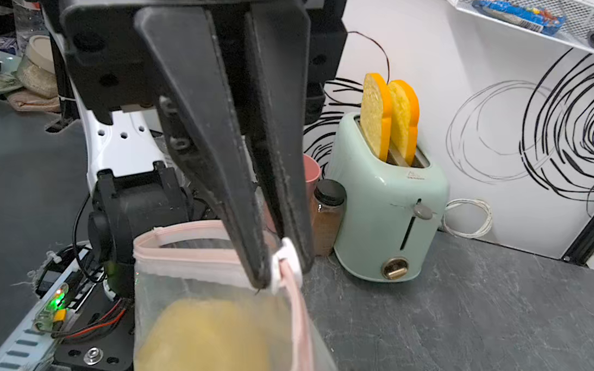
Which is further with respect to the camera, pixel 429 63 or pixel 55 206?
pixel 429 63

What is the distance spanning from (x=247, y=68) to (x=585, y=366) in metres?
0.617

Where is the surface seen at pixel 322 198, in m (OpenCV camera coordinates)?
(0.038, 0.016, 0.496)

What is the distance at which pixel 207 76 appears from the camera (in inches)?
4.38

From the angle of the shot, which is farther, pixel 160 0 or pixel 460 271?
pixel 460 271

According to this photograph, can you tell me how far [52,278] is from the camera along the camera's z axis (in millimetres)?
444

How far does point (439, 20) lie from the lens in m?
0.539

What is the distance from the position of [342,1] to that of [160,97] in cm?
7.8

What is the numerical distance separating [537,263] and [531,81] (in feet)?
1.033

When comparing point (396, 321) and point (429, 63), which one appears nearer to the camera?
point (396, 321)

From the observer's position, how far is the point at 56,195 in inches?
21.26

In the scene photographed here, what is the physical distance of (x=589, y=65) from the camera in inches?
21.05

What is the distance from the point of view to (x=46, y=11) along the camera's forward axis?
0.121 meters

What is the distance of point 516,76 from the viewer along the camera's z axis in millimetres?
562

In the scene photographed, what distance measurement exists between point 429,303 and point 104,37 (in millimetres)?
510

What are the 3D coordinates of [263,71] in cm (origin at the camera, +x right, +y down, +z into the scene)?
(-1.0, -3.3, 11.6)

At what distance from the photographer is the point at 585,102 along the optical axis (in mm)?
565
